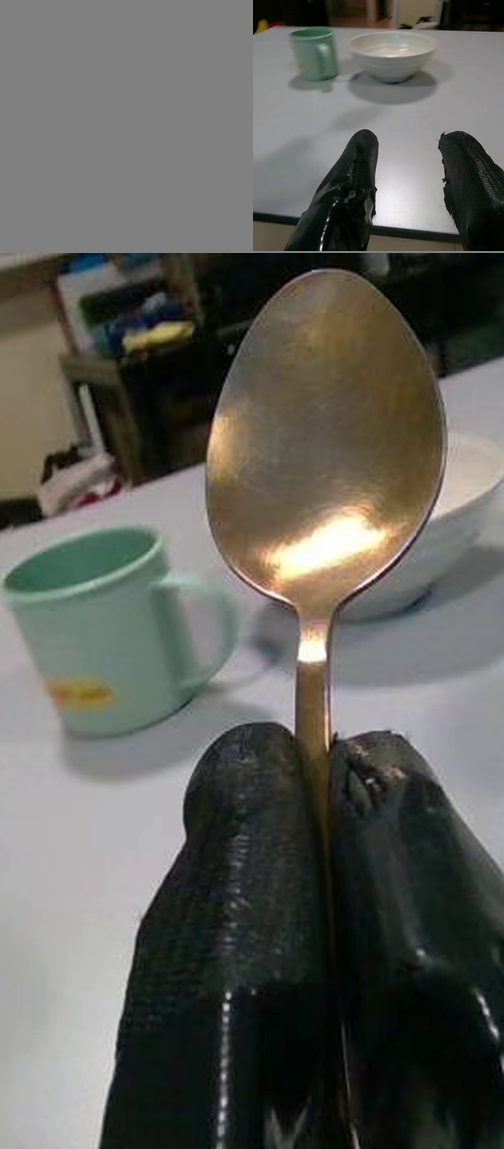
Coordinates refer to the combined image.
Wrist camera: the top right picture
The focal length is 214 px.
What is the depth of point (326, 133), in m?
0.282
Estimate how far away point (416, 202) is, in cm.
19.8
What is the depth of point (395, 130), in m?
0.284
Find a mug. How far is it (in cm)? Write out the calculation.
Pixel: (315, 52)
Endpoints: (295, 57), (335, 51)
Size in the image = √((335 − 295)² + (57 − 51)²) = 40 px
Actual size ≈ 7.1 cm
Distance = focal length × actual size / size in the image = 214 × 7.1 / 40 = 38.0 cm
